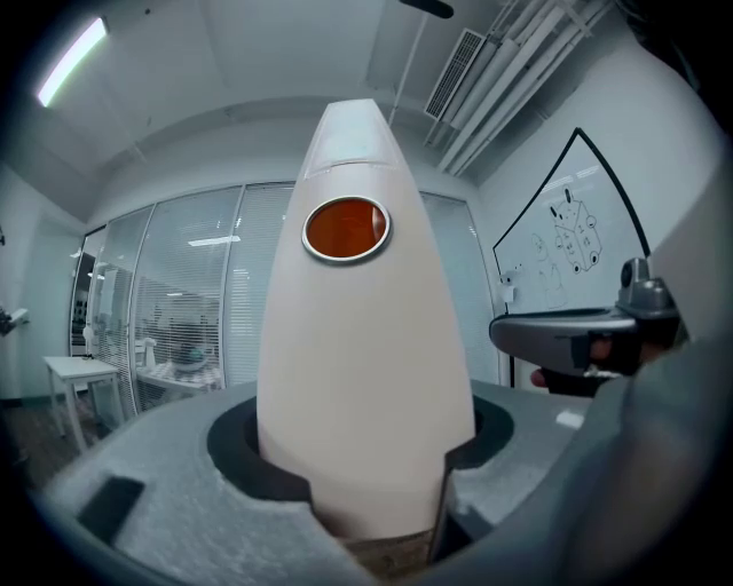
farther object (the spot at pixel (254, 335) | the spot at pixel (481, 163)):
The spot at pixel (481, 163).
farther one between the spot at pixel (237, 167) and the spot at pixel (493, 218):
The spot at pixel (493, 218).
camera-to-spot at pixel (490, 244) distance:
1.52 meters.
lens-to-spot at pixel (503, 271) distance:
1.18 meters.
